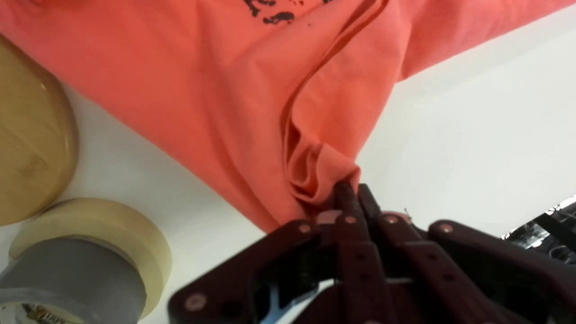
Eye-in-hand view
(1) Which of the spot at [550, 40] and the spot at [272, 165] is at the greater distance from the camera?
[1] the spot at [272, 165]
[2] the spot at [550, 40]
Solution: 2
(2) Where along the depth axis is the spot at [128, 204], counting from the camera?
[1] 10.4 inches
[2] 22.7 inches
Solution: 1
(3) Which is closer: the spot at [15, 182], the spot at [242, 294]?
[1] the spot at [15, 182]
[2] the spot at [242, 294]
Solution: 2
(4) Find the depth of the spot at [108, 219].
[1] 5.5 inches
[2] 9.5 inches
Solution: 2
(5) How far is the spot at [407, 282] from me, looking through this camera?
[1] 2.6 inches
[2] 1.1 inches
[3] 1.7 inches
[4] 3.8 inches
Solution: 4
